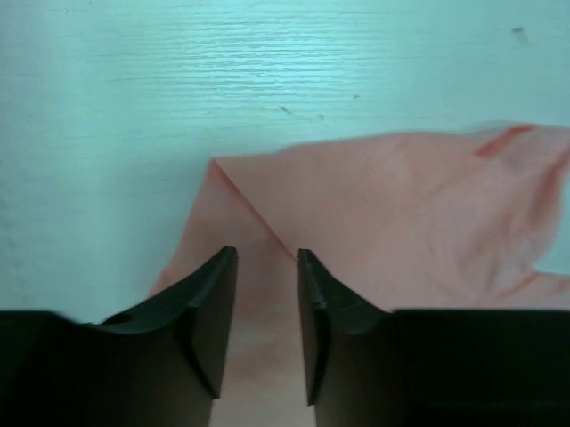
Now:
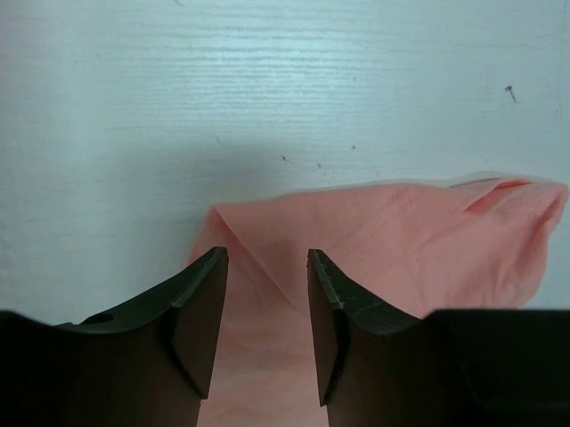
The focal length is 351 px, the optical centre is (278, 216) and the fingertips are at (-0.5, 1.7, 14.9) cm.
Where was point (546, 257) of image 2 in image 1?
[561, 206]
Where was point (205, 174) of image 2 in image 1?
[204, 126]
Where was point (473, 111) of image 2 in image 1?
[480, 55]
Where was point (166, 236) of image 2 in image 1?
[168, 190]
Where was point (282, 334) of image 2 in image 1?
[286, 293]
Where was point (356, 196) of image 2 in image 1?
[360, 146]
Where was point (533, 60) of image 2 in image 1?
out of view
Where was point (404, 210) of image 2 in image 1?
[409, 159]
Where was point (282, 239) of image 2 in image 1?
[285, 192]
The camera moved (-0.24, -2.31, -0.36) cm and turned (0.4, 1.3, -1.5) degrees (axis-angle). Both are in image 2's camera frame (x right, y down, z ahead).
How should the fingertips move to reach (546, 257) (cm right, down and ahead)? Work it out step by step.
Match in image 1: (561, 206)
Lens distortion: small
Corrected for the turn = (561, 206) rotated by (-0.4, -1.3, 1.5) degrees = (548, 216)
Disparity in y = 216 - 257 = -41 px
Pixels from centre = 216 - 216 = 0 px
Depth = (focal length × move down - pixels from centre × move ahead) / disparity = (351 × (-2.31) - 0 × (-0.36)) / (-41) = (-810.81 - 0) / (-41) = -810.81 / (-41) = 19.8 cm
Right of the camera ≈ 15.4 cm
Down from the camera ≈ 2.3 cm
From the fingertips = (right, down, depth) - fingertips = (15.4, 2.3, 19.8) - (-0.5, 1.7, 14.9) = (15.9, 0.6, 4.9) cm
Between the fingers? no
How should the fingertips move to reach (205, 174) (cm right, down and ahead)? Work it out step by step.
Match in image 1: (204, 126)
Lens distortion: small
Corrected for the turn = (204, 126) rotated by (-0.4, -1.3, 1.5) degrees = (198, 126)
Disparity in y = 126 - 174 = -48 px
Pixels from centre = 126 - 216 = -90 px
Depth = (focal length × move down - pixels from centre × move ahead) / disparity = (351 × (-2.31) - (-90) × (-0.36)) / (-48) = (-810.81 - 32.4) / (-48) = -843.21 / (-48) = 17.6 cm
Right of the camera = (x - centre x) × depth / focal length = (205 - 278) × 17.6 / 351 = -3.7 cm
Down from the camera = (y - centre y) × depth / focal length = (174 - 216) × 17.6 / 351 = -2.1 cm
From the fingertips = (right, down, depth) - fingertips = (-3.7, -2.1, 17.6) - (-0.5, 1.7, 14.9) = (-3.2, -3.8, 2.7) cm
Between the fingers? no
